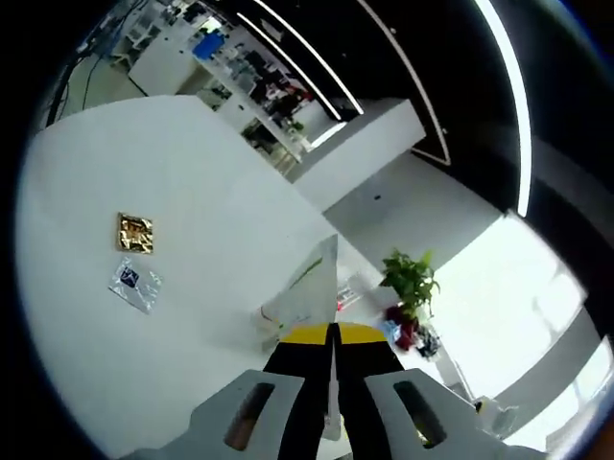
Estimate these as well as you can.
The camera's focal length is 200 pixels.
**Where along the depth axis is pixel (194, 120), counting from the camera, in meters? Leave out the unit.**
0.527

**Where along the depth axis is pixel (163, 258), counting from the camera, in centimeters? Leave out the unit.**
21.7

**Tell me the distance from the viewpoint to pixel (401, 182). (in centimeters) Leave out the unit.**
319.8

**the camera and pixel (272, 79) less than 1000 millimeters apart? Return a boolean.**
false

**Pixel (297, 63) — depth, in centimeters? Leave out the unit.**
401.5

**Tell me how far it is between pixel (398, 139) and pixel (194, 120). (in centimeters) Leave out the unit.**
273.2

